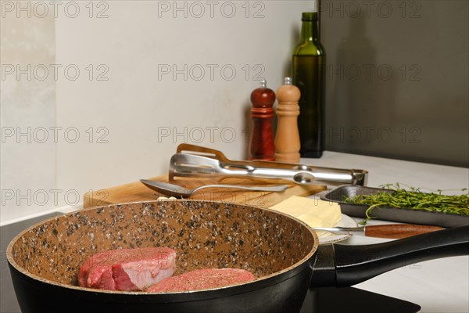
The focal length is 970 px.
[request] Roughly how long would you say the metal kitchen tongs at (255,168) is? Measure in feet. Format: JSON
[reply] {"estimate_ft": 1.0}
[request] how long the olive oil bottle at (309,88) in real life
Measure in feet. Format: JSON
[reply] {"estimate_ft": 0.9}
[request] Find the distance between the metal kitchen tongs at (255,168) and the camera. Measure in feet. Format: JSON
[reply] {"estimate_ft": 4.8}
[request] What's your best estimate of how long the wooden pepper mill at (288,124) is? Measure in feet. Format: JSON
[reply] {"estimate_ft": 0.5}
[request] What's the 3D distance the olive oil bottle at (309,88) to the sirloin steak at (202,280)? Measure in feet. Format: JSON
[reply] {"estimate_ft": 2.9}
